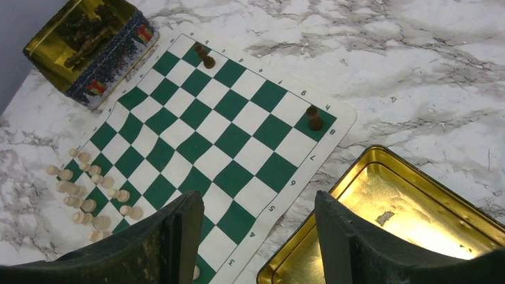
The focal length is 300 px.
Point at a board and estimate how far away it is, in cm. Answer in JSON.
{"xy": [204, 131], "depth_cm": 40.0}
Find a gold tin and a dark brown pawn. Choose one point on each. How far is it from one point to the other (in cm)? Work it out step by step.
Gold tin: pixel (382, 185), depth ≈ 30.8 cm
Dark brown pawn: pixel (314, 120), depth ≈ 33.6 cm
Difference across the image ≈ 9.5 cm
Depth difference = 33.6 − 30.8 = 2.8 cm
Straight-line distance = √(difference across the image² + depth difference²) = √(9.5² + 2.8²) = 9.9 cm
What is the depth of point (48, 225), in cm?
42.5
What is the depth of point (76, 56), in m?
0.513
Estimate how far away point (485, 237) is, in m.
0.265
